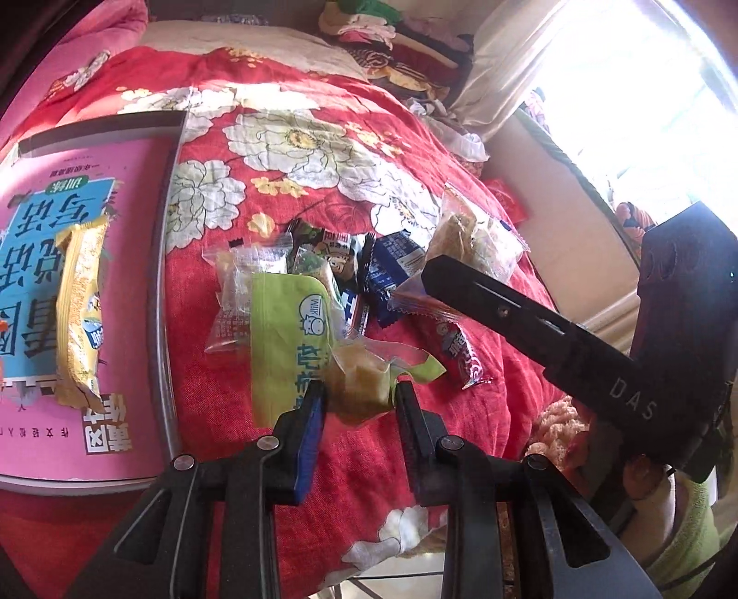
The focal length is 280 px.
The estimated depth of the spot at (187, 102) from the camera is 8.9 in.
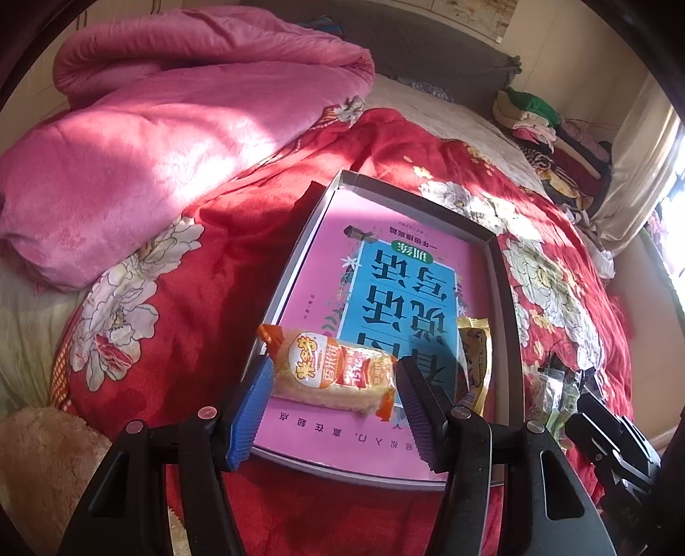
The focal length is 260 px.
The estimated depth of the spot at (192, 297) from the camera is 7.9 in.
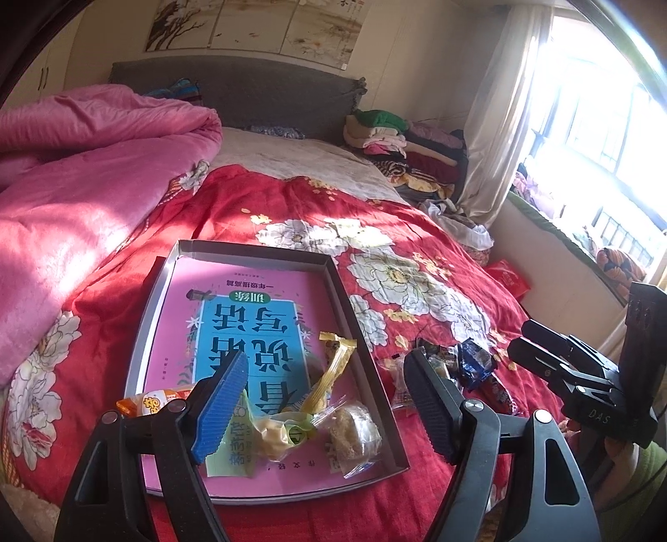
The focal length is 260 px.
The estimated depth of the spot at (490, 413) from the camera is 2.5 in.
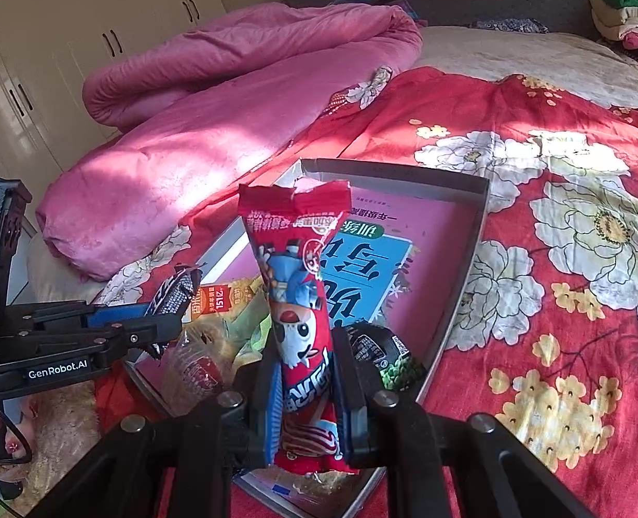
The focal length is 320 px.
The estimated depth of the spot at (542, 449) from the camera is 4.9 in.
